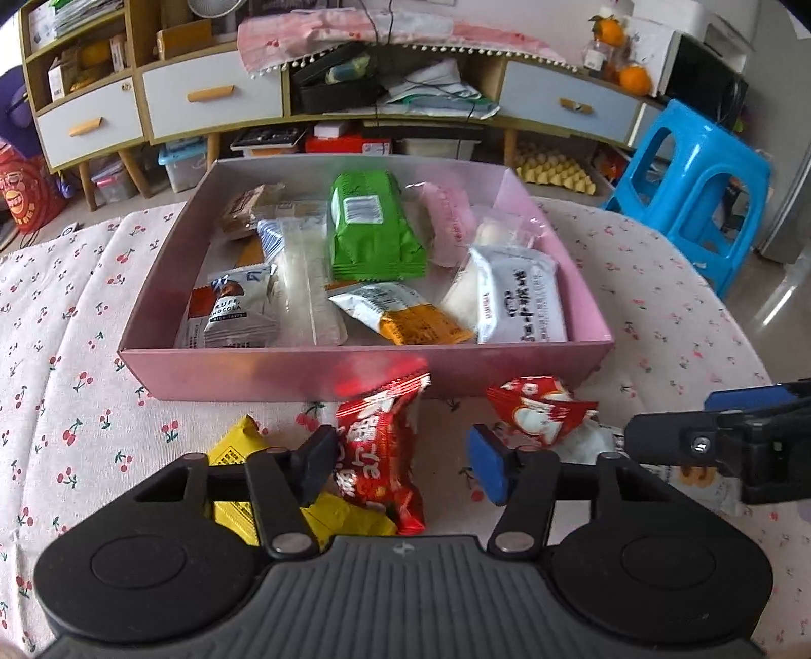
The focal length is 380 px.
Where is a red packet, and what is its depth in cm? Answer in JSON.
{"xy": [536, 406], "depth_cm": 15.4}
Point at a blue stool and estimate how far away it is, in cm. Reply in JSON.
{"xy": [679, 204], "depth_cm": 65.4}
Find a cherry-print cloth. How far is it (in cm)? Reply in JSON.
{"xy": [82, 431], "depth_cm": 15.6}
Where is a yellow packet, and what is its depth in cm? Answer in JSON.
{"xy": [390, 307], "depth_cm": 19.2}
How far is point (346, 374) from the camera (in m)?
0.17
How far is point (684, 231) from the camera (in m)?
0.71
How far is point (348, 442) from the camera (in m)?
0.15
